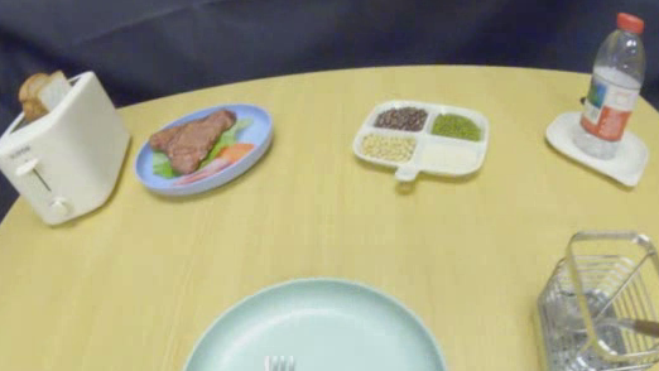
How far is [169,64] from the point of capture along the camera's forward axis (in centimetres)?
85.2

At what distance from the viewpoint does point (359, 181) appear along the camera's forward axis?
18.58 inches

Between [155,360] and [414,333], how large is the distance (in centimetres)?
23.1

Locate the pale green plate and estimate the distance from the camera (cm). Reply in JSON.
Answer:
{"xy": [365, 367], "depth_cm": 27.4}

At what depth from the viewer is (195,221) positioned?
1.506 ft

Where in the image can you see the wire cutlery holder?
[602, 314]

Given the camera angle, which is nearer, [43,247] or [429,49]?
[43,247]

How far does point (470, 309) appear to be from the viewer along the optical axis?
0.311 metres

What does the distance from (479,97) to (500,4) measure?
1.155 feet

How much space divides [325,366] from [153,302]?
0.198 meters

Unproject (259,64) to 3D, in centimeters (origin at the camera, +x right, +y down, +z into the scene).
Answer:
(-15.1, -31.6, 86.6)

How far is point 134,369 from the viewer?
30.4cm

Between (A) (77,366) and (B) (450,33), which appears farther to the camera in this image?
(B) (450,33)

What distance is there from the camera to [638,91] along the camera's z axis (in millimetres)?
368

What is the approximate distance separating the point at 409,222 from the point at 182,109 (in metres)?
0.539

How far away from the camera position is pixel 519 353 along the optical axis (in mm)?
269

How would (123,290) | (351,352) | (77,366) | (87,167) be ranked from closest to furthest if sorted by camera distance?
(351,352)
(77,366)
(123,290)
(87,167)

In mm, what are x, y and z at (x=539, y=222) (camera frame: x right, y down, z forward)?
(215, 33, 377)

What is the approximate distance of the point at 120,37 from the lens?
2.586 feet
